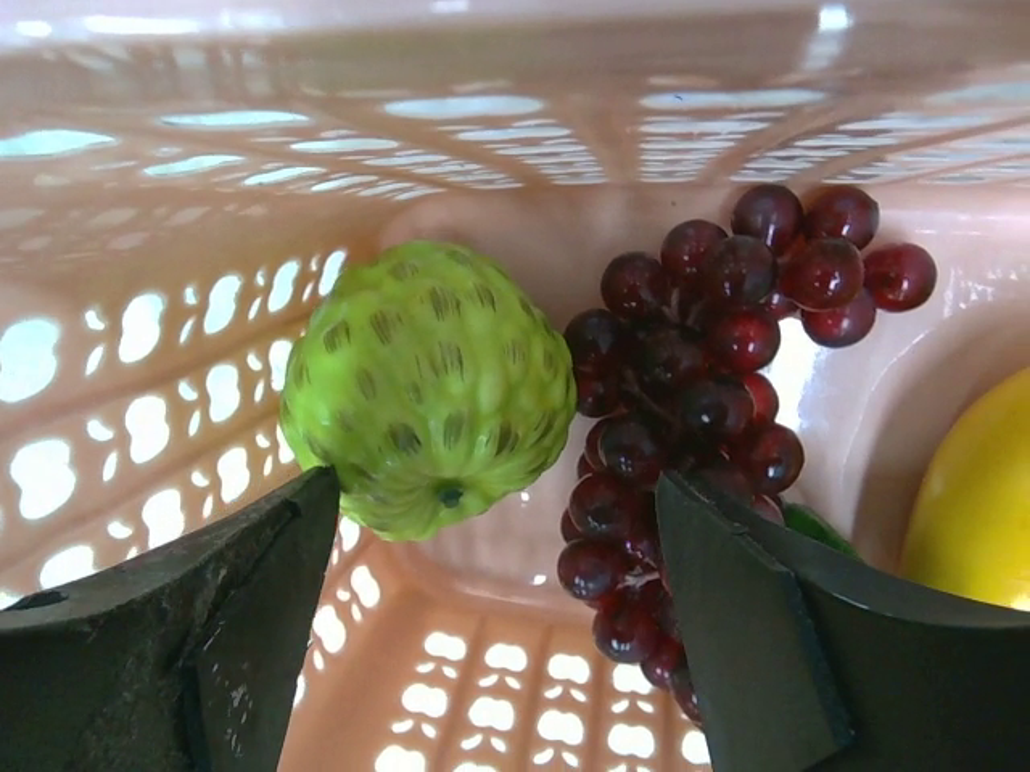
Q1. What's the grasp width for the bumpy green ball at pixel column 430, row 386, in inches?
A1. 2.3 inches.

